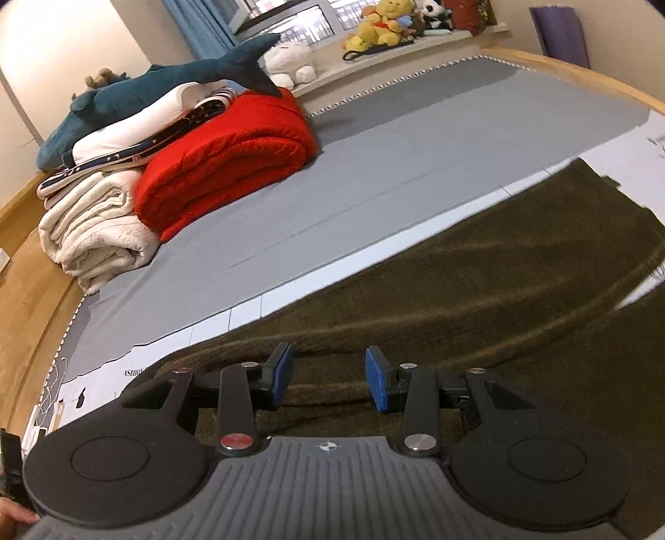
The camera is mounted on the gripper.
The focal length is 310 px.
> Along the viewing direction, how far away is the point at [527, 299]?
About 12.5 inches
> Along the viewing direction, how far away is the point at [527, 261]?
About 13.8 inches
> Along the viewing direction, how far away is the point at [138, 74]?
About 40.1 inches
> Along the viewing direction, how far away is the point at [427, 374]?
About 3.5 inches
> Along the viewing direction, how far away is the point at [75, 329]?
About 37.9 inches
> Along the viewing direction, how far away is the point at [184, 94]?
About 31.8 inches
